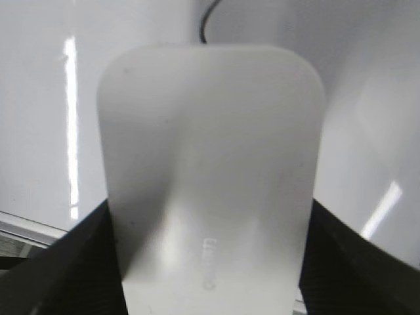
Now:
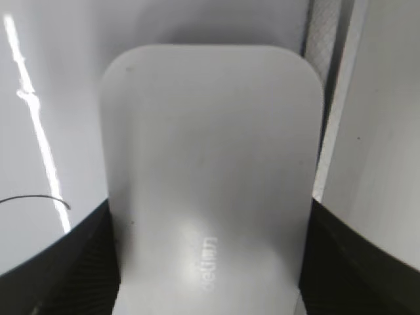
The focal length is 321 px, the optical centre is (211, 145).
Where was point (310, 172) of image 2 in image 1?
moved
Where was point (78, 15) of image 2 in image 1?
out of view
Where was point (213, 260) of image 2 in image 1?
moved
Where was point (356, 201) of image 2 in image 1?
out of view
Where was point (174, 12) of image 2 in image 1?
out of view
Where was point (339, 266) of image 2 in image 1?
on the gripper
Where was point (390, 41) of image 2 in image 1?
out of view
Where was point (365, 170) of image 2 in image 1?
out of view
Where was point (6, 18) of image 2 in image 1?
out of view
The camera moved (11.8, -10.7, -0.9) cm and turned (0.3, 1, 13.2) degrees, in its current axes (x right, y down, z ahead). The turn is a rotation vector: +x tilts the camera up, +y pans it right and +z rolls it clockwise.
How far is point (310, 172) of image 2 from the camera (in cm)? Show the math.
Same point in image 1: it moved, so can't triangulate
Depth by eye ≈ 9.4 cm
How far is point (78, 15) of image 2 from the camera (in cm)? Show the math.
Same point in image 1: out of view, so can't triangulate
Depth by eye ≈ 11.6 cm
